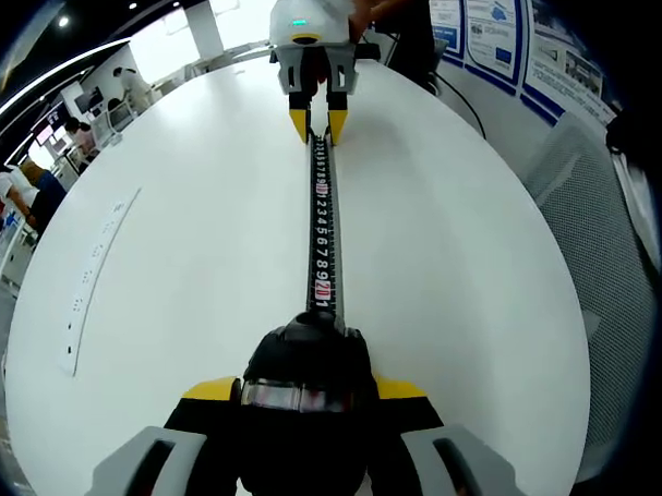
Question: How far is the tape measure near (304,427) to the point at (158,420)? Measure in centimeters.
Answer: 15.1 cm

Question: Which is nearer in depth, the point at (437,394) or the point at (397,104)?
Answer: the point at (437,394)

